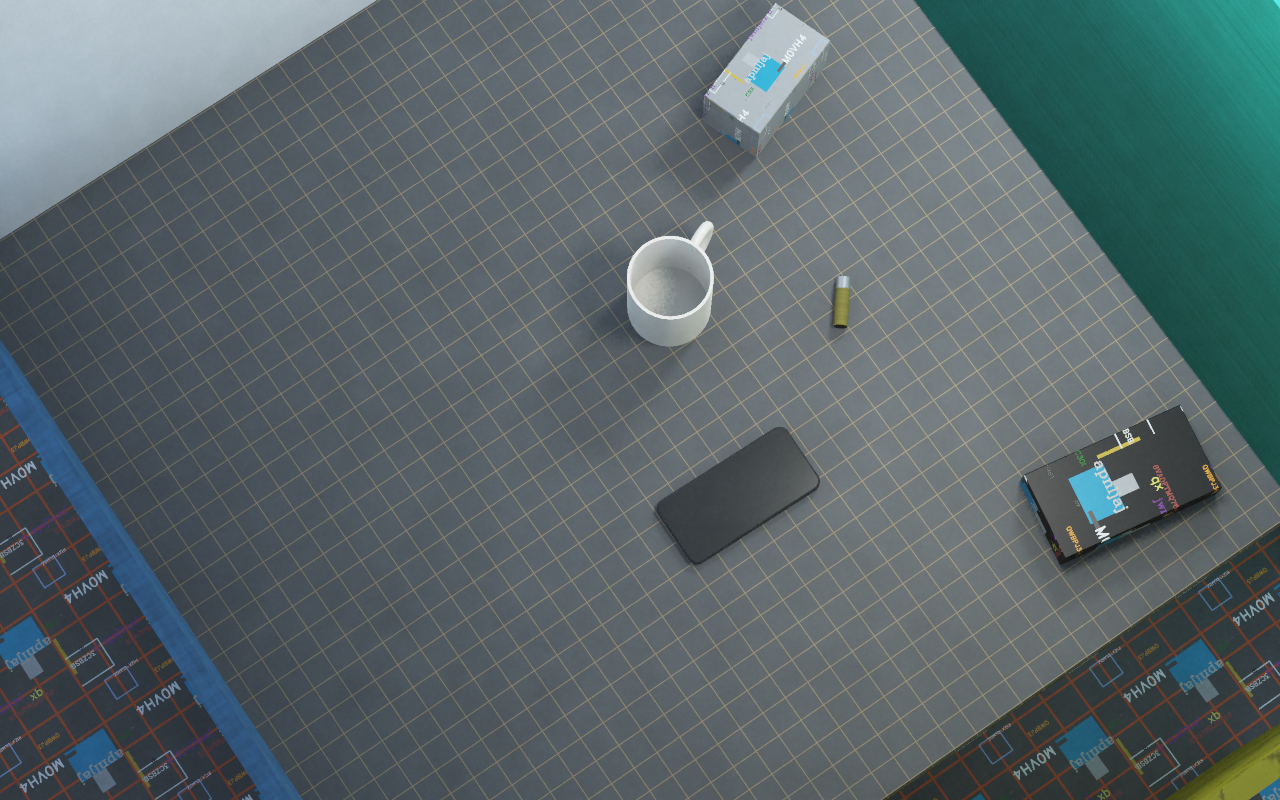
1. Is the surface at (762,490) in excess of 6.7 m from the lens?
Nope
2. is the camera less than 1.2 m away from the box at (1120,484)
Nope
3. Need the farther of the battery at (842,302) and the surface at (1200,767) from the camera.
surface at (1200,767)
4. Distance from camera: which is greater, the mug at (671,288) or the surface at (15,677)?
surface at (15,677)
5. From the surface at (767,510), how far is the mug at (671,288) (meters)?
0.24
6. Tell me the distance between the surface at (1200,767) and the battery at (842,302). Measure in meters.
1.08
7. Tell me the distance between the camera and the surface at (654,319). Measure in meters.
2.80
